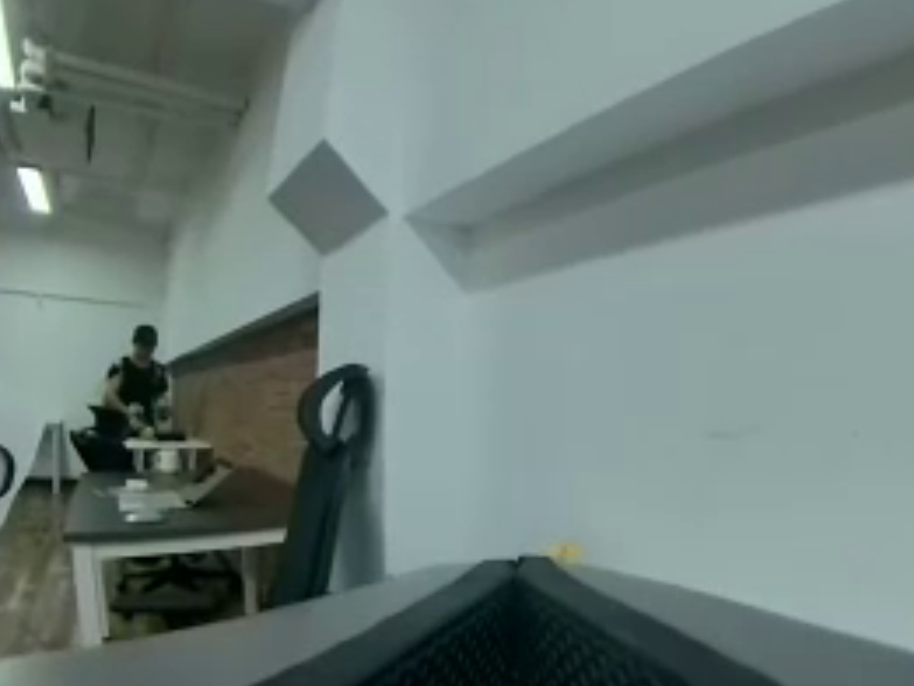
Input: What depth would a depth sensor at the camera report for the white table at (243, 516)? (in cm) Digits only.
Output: 140.7
